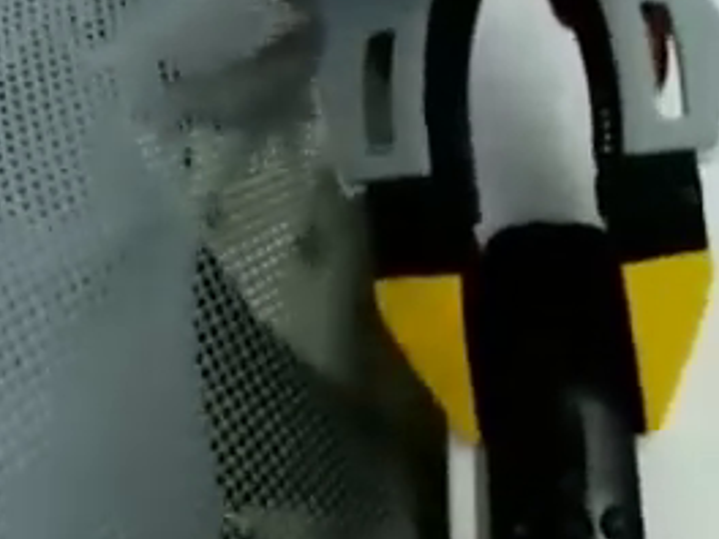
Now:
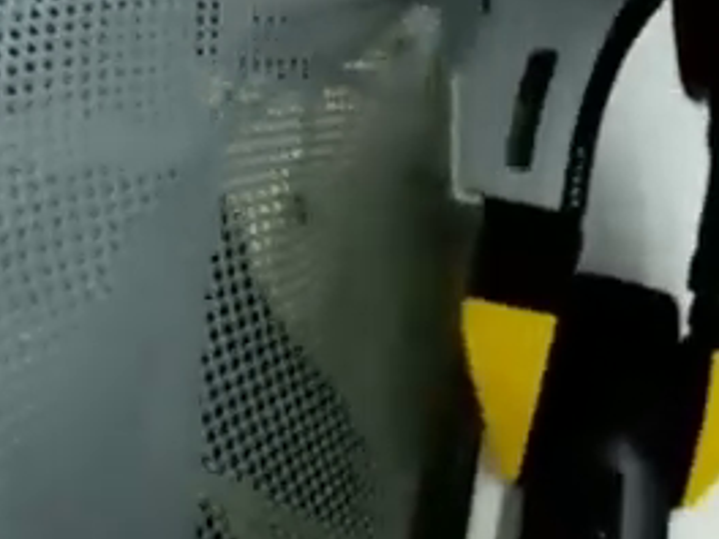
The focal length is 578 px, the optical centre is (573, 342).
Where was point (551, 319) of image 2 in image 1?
[456, 279]
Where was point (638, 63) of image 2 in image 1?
[534, 15]
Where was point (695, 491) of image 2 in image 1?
[655, 411]
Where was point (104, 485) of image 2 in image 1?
[131, 537]
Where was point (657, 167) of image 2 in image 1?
[568, 107]
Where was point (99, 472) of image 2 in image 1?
[124, 526]
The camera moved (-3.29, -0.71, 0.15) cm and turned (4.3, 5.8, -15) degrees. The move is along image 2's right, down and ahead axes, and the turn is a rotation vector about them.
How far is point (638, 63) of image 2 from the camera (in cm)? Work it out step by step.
Same point in image 1: (534, 15)
Lens distortion: too large to triangulate
Estimated depth: about 23.4 cm
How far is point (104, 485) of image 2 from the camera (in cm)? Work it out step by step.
Same point in image 1: (131, 537)
Lens distortion: too large to triangulate
Estimated depth: about 10.1 cm
